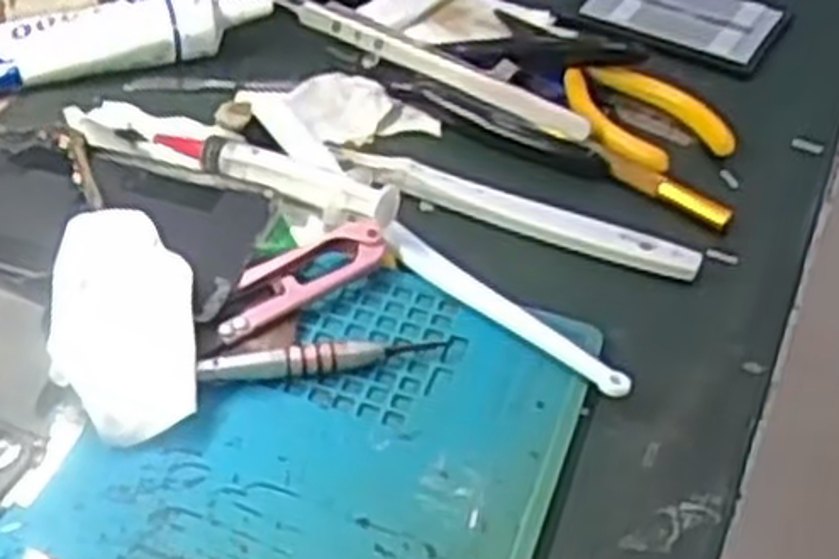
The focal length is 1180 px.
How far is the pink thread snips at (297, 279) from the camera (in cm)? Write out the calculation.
Opposite edges: (210, 326), (384, 232)
Actual size ≈ 6.4 cm
Size in pixels = √((384 - 210)² + (326 - 232)²) = 198 px
Distance from the camera = focal length · actual size / size in pixels = 1180 · 6.4 / 198 = 38.1 cm
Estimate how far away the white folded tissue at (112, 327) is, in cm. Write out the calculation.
Opposite edges: (122, 208), (120, 447)
Actual size ≈ 7.3 cm
Size in pixels = √((122 - 120)² + (447 - 208)²) = 239 px
Distance from the camera = focal length · actual size / size in pixels = 1180 · 7.3 / 239 = 36.0 cm
